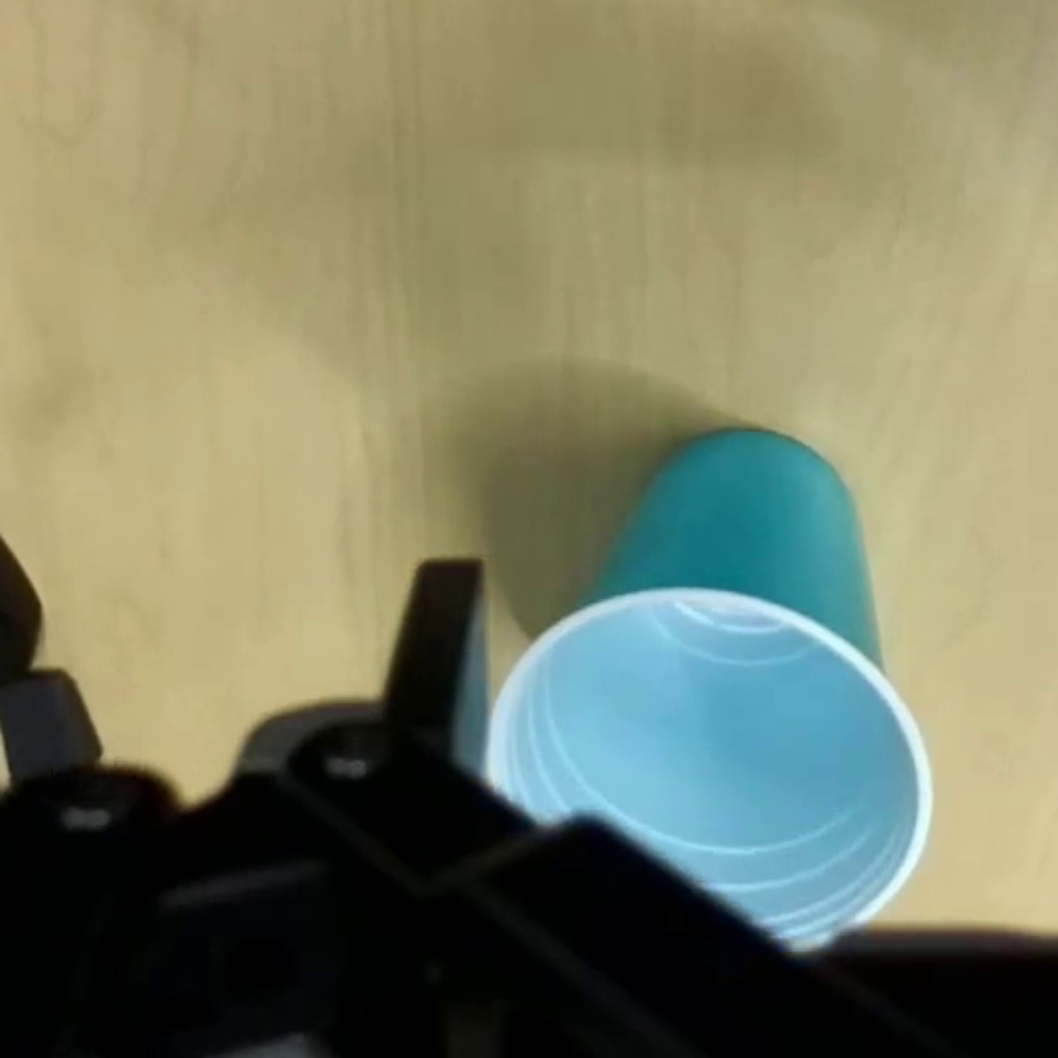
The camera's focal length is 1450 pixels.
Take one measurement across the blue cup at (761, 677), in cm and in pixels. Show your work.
Actual size ~ 8.0 cm
Edges: (592, 592), (925, 760)
Apparent size = sqrt((925 - 592)**2 + (760 - 592)**2) = 373 px
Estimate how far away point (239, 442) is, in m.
0.427
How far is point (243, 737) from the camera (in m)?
0.473
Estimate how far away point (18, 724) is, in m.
0.466
